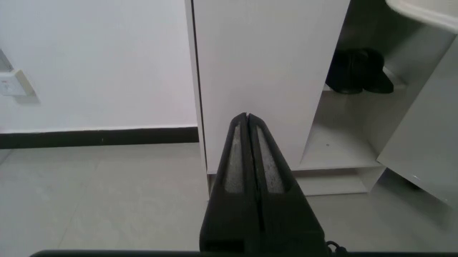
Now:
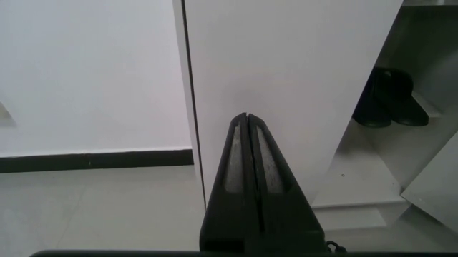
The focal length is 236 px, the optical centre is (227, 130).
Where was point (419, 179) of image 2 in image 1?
[390, 143]
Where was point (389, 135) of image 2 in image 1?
[368, 110]
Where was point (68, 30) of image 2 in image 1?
[91, 16]
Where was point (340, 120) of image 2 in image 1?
[317, 83]
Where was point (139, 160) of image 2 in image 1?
[147, 136]
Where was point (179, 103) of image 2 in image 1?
[184, 82]
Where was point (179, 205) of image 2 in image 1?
[184, 174]
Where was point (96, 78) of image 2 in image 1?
[112, 59]
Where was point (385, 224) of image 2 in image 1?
[365, 189]
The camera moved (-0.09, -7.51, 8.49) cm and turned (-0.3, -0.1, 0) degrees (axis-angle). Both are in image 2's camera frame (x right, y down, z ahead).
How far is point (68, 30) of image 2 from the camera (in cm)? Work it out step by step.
Same point in image 1: (91, 16)
Lens distortion: small
With the camera's turn undone = (91, 16) rotated by (0.3, 0.1, 0) degrees = (91, 15)
Parallax in x = 91 − 68 = 23 px
Pixels from centre = 91 − 227 = -136 px
Depth = (focal length × move right − pixels from centre × move ahead) / parallax = (236 × (-0.09) − (-136) × 8.49) / 23 = (-21.24 − (-1154.64)) / 23 = 1133.4 / 23 = 49.3 cm
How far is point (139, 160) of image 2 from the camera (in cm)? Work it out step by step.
Same point in image 1: (147, 136)
Lens distortion: small
With the camera's turn undone = (147, 136) rotated by (0.3, 0.1, 0) degrees = (147, 135)
Parallax in y = 135 − 160 = -25 px
Pixels from centre = 135 − 130 = 5 px
Depth = (focal length × move down − pixels from centre × move ahead) / parallax = (236 × (-7.51) − 5 × 8.49) / (-25) = (-1772.36 − 42.45) / (-25) = -1814.81 / (-25) = 72.6 cm
